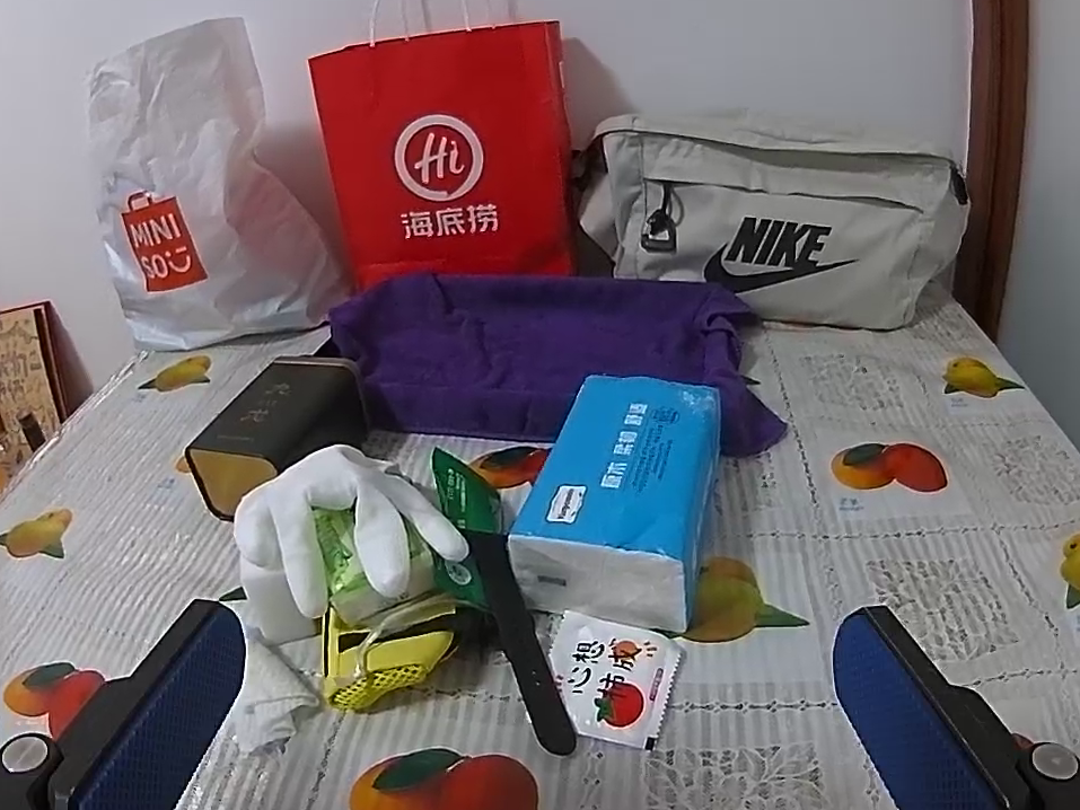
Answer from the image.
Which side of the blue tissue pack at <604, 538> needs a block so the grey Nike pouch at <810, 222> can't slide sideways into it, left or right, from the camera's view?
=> right
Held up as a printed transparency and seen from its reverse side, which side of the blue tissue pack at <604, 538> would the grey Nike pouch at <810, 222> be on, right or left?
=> left
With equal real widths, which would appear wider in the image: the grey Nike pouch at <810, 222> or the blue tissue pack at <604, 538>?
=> the blue tissue pack
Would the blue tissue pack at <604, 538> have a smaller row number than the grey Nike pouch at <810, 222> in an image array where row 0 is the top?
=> no
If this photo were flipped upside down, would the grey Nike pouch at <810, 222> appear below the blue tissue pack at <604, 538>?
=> yes
